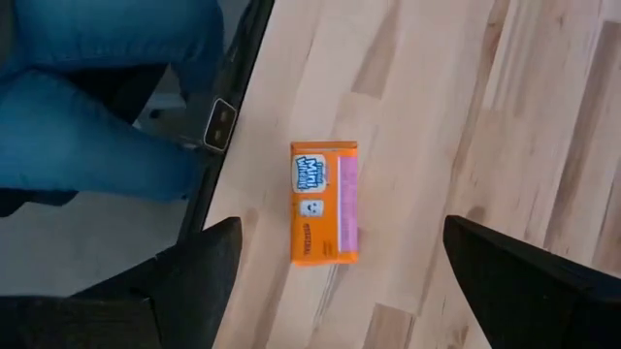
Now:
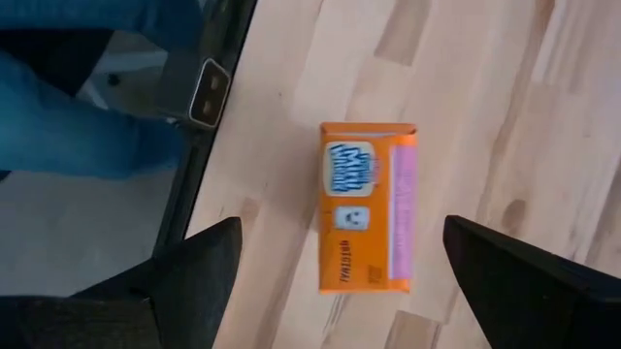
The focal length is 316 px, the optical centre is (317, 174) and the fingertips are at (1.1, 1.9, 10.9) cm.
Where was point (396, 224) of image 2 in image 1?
[342, 212]
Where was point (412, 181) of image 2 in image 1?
[355, 181]
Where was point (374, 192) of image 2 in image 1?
[326, 189]
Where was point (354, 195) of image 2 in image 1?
[313, 191]
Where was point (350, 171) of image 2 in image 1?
[310, 174]
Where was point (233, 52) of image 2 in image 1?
[239, 93]
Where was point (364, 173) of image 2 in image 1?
[319, 176]
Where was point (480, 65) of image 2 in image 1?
[438, 96]
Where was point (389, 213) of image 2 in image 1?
[337, 204]
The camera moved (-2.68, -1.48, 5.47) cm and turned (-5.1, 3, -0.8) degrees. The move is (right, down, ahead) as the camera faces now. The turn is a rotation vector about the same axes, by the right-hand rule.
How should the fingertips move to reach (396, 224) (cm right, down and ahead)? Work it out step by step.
In image 1: (342, 212)
Lens distortion: small
Corrected for the turn = (342, 212) rotated by (5.1, -3, 0.8) degrees = (325, 184)
Parallax in x = 325 − 396 = -71 px
Pixels from centre = 325 − 317 = 8 px
Depth = (focal length × move right − pixels from centre × move ahead) / parallax = (316 × (-2.68) − 8 × 5.47) / (-71) = (-846.88 − 43.76) / (-71) = -890.64 / (-71) = 12.5 cm
Right of the camera = (x − centre x) × depth / focal length = (396 − 317) × 12.5 / 316 = 3.1 cm
Down from the camera = (y − centre y) × depth / focal length = (224 − 174) × 12.5 / 316 = 2.0 cm
From the fingertips = (right, down, depth) − fingertips = (3.1, 2.0, 12.5) − (1.1, 1.9, 10.9) = (2.0, 0.1, 1.6) cm
Between the fingers? maybe
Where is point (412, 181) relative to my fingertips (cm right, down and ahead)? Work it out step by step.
In image 1: (355, 181)
Lens distortion: small
Corrected for the turn = (355, 181) rotated by (5.1, -3, 0.8) degrees = (338, 153)
Parallax in x = 338 − 412 = -74 px
Pixels from centre = 338 − 317 = 21 px
Depth = (focal length × move right − pixels from centre × move ahead) / parallax = (316 × (-2.68) − 21 × 5.47) / (-74) = (-846.88 − 114.87) / (-74) = -961.75 / (-74) = 13.0 cm
Right of the camera = (x − centre x) × depth / focal length = (412 − 317) × 13.0 / 316 = 3.9 cm
Down from the camera = (y − centre y) × depth / focal length = (181 − 174) × 13.0 / 316 = 0.3 cm
From the fingertips = (right, down, depth) − fingertips = (3.9, 0.3, 13.0) − (1.1, 1.9, 10.9) = (2.8, -1.6, 2.1) cm
Between the fingers? no
